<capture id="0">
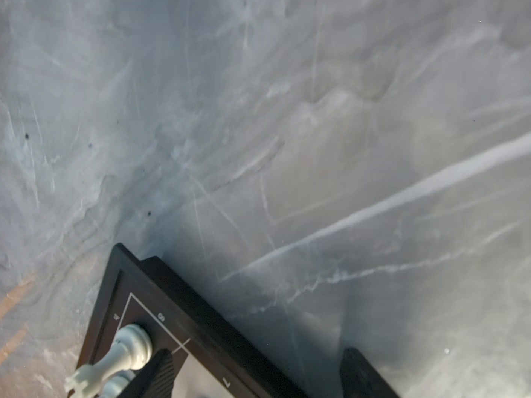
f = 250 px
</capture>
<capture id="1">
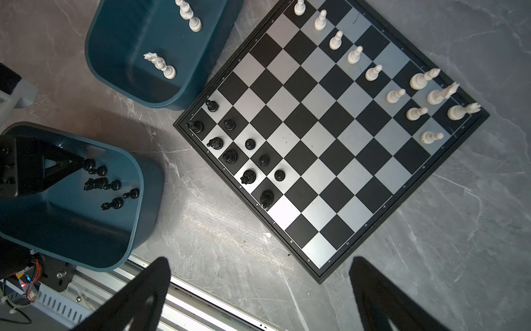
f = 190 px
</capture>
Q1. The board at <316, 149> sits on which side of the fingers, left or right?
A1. right

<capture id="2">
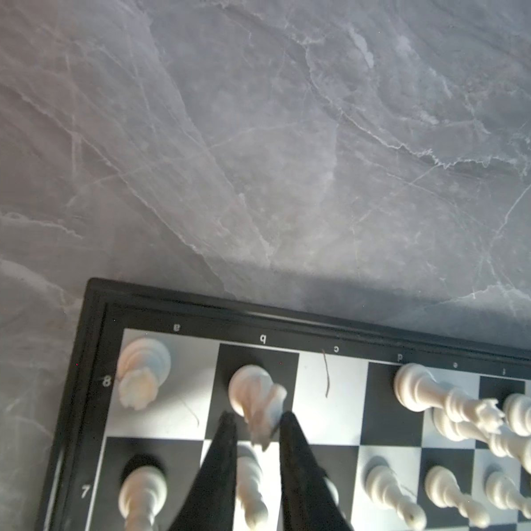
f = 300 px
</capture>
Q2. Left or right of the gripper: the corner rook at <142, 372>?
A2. left

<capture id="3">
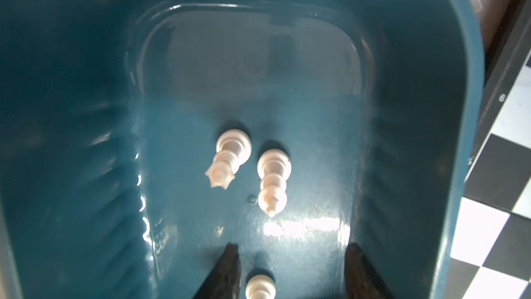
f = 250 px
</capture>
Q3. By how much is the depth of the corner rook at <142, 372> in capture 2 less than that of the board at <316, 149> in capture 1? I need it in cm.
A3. 18.5 cm

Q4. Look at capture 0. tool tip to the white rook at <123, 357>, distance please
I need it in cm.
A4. approximately 6.0 cm

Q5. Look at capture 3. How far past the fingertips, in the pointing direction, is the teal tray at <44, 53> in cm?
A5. approximately 3.2 cm

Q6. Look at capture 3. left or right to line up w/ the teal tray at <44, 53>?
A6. left

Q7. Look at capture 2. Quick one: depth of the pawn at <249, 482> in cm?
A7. approximately 11.0 cm

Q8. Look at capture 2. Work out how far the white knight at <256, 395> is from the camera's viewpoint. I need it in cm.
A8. approximately 10.4 cm

